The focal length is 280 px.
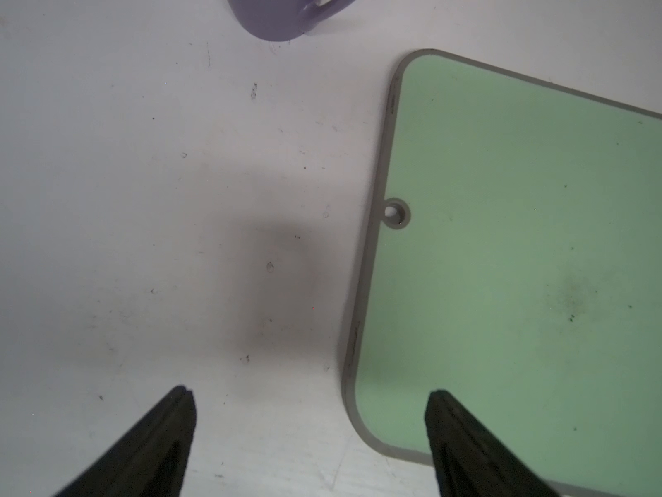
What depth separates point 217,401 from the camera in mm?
142

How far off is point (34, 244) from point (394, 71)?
24.3cm

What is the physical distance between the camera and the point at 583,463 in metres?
0.158

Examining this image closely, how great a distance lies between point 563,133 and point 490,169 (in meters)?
0.064

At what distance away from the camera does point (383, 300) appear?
158 millimetres

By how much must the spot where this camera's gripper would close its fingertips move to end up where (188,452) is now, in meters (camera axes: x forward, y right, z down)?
(-0.006, -0.042, 0.014)

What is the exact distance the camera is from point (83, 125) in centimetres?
15.9

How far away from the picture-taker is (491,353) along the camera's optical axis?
0.529 ft

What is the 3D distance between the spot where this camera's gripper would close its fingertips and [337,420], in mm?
65

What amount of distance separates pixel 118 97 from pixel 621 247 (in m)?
0.329

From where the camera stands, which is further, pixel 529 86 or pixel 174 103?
pixel 529 86

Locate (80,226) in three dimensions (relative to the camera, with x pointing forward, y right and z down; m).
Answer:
(0.147, -0.141, -0.011)

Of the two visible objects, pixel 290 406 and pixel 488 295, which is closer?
pixel 290 406

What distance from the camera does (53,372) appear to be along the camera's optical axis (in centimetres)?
13.3

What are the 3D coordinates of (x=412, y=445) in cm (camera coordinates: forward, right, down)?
(14.6, 4.1, 9.4)

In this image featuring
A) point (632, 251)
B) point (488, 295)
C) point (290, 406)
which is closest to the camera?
point (290, 406)

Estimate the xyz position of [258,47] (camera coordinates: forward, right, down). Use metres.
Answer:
(0.186, -0.050, -0.129)

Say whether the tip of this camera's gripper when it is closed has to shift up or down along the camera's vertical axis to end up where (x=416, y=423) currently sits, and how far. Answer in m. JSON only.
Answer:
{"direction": "down", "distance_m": 0.036}

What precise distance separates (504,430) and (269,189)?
17.9 cm

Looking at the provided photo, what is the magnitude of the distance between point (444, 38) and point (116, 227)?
0.253 meters

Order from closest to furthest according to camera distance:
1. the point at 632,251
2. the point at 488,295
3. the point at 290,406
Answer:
the point at 290,406 → the point at 488,295 → the point at 632,251

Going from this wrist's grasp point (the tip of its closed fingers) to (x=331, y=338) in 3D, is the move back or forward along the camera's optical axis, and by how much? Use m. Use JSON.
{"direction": "forward", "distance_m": 0.061}

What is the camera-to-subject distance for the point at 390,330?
155 millimetres

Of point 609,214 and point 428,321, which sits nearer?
point 428,321

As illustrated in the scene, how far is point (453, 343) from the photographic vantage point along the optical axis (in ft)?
0.521

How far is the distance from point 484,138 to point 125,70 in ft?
0.775

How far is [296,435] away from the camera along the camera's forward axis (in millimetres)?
145
